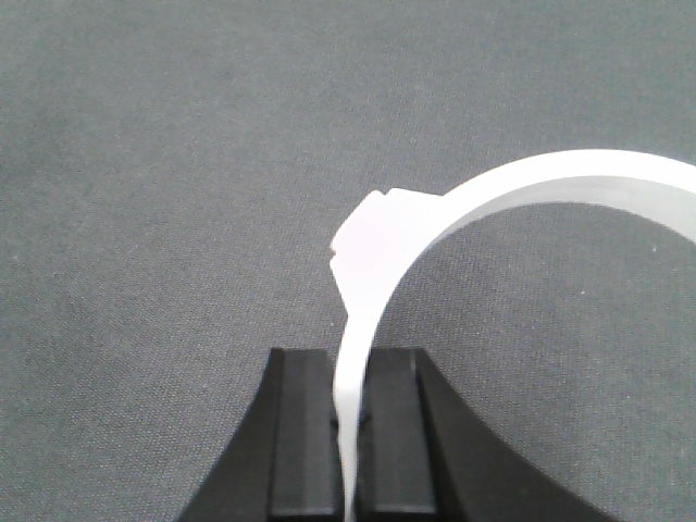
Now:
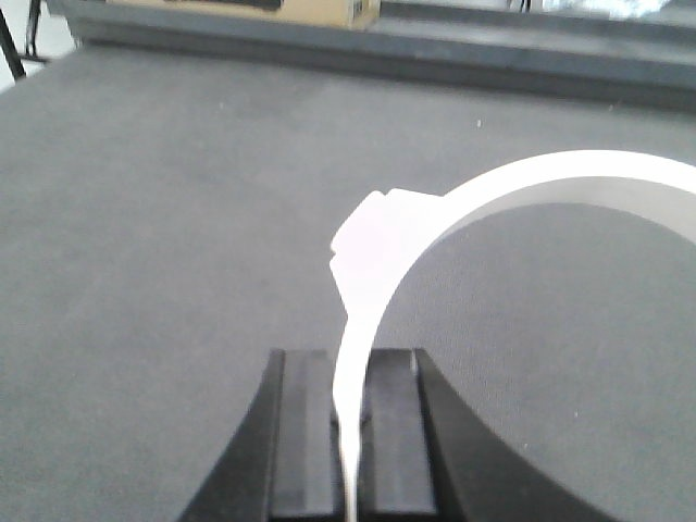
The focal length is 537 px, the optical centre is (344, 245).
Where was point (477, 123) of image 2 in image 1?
out of view
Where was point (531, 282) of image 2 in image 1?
[596, 74]
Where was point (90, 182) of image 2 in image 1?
out of view
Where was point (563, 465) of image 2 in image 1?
[626, 329]
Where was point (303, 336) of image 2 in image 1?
[280, 164]
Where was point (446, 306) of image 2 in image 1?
[475, 114]
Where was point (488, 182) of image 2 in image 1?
moved
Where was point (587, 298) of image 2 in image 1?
[674, 95]
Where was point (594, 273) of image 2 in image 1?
[686, 57]
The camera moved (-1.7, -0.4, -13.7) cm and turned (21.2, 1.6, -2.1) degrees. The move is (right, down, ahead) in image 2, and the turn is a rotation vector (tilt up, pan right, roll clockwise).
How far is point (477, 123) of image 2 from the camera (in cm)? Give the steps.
Match in image 1: out of view, so can't triangulate
Depth by eye ≈ 80.0 cm
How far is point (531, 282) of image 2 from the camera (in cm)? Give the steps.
Match in image 1: (596, 74)
Lens distortion: small
With the camera's turn undone = (596, 74) rotated by (-21.2, -1.6, 2.1) degrees = (570, 287)
Parallax in x = 570 − 531 = 39 px
Pixels from centre = 570 − 344 = 226 px
Depth = (focal length × move right − pixels from centre × move ahead) ÷ parallax = (537 × (-1.7) − 226 × (-13.7)) ÷ 39 = (-912.9 − (-3096.2)) ÷ 39 = 2183.3 ÷ 39 = 56.0 cm
